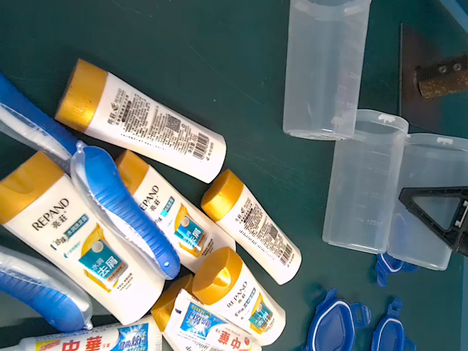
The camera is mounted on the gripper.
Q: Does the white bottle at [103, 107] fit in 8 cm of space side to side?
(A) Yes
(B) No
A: (A)
